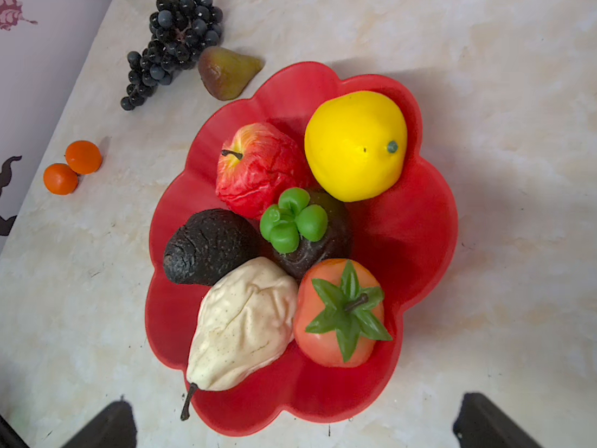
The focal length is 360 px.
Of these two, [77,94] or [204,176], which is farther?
[77,94]

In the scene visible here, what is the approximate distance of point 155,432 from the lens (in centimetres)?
32.7

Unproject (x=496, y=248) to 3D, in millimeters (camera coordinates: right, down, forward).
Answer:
(125, 14, 230)

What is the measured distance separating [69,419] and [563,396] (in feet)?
1.450

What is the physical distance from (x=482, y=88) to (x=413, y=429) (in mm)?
222

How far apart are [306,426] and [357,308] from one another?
0.357ft

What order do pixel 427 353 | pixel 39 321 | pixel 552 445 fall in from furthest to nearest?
pixel 39 321, pixel 427 353, pixel 552 445

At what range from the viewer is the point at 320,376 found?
9.02 inches

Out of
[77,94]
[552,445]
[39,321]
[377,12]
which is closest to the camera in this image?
[552,445]

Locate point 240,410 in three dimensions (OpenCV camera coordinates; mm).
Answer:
(-37, 111, 236)

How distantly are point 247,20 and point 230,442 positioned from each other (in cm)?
42.1

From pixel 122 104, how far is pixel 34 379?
0.346 m

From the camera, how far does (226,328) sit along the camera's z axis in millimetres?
232

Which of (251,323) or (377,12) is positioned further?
(377,12)

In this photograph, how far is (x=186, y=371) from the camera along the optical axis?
0.259 m

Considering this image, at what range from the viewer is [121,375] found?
0.371 m

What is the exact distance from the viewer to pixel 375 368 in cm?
20.2

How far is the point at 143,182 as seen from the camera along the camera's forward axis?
1.485ft

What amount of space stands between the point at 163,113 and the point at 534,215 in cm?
43.1

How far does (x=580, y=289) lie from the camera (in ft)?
0.666

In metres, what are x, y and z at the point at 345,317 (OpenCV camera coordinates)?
(0.026, 0.047, 0.200)

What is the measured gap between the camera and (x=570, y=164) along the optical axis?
223 mm

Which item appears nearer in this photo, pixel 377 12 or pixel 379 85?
pixel 379 85
